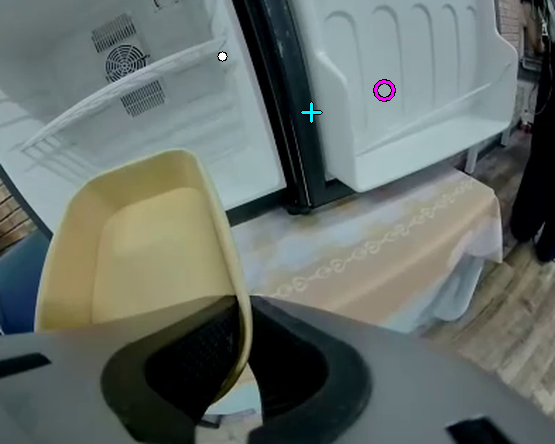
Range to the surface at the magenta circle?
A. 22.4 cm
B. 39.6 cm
A
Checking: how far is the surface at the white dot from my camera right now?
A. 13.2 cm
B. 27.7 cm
B
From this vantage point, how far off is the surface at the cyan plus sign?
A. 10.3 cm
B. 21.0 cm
B
